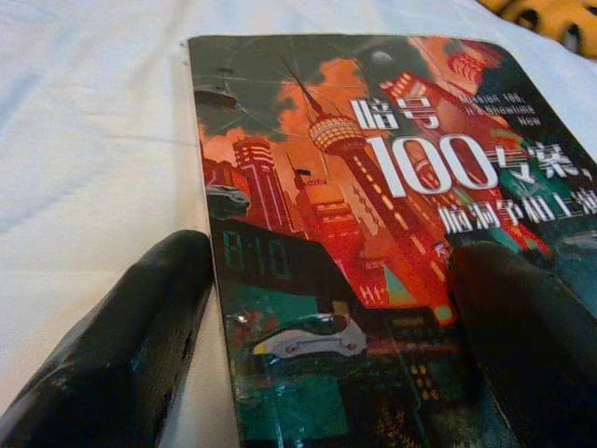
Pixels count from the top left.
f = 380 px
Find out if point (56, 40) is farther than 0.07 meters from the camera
yes
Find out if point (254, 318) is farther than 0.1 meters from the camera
no
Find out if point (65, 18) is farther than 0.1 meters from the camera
yes
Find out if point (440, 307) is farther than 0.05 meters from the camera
yes
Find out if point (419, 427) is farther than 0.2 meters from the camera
no
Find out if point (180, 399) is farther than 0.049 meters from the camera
yes
